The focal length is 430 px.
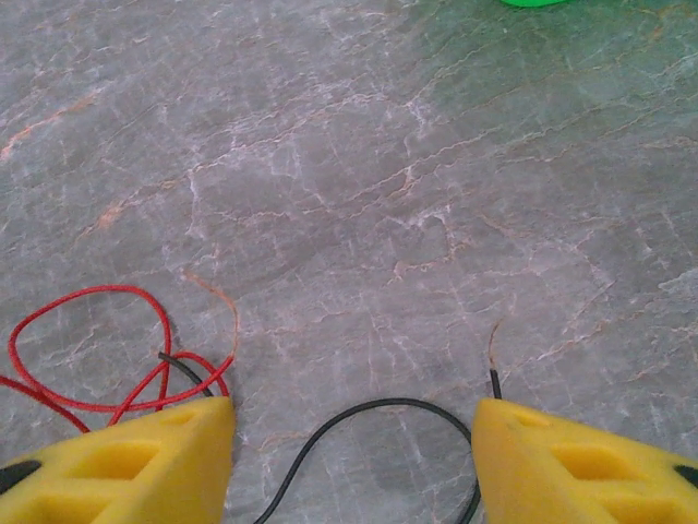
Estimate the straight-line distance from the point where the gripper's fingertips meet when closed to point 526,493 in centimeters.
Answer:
3.8

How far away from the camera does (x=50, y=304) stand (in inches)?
10.36

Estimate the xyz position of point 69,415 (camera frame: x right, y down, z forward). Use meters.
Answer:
(-0.162, 0.089, 0.240)

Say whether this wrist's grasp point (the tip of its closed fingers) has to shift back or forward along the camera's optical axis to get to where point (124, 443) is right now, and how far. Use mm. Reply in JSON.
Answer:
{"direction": "back", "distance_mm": 23}

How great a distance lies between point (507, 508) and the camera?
0.07 m

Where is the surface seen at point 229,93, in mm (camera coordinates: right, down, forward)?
(-84, -111, 286)

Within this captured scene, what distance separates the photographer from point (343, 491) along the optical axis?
20.6 cm

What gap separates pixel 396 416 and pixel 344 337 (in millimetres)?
47

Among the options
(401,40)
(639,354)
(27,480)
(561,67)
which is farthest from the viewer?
(401,40)

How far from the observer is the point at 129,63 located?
1.022 feet

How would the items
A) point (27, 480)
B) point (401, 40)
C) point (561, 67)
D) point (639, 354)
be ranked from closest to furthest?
point (27, 480) < point (639, 354) < point (561, 67) < point (401, 40)

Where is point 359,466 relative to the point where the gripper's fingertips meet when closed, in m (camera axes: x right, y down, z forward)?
(0.003, 0.067, 0.115)

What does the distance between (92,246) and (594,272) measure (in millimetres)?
296

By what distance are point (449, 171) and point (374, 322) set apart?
95 mm

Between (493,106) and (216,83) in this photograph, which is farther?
(216,83)

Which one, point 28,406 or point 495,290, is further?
point 28,406

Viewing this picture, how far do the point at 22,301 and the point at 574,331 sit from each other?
0.33 metres

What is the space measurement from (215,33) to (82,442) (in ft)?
1.01

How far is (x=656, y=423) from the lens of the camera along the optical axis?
0.623 feet

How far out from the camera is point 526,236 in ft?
0.73

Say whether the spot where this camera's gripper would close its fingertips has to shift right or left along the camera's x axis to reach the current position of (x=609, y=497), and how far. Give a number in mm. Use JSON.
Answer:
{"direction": "right", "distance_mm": 34}

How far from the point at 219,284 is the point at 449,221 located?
0.14 meters

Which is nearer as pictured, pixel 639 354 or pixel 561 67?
pixel 639 354

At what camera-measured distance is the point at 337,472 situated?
20.9cm

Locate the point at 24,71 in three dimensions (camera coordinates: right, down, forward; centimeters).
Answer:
(-25.7, -14.6, 33.0)

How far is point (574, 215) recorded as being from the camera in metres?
0.22

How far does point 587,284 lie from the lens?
0.694ft
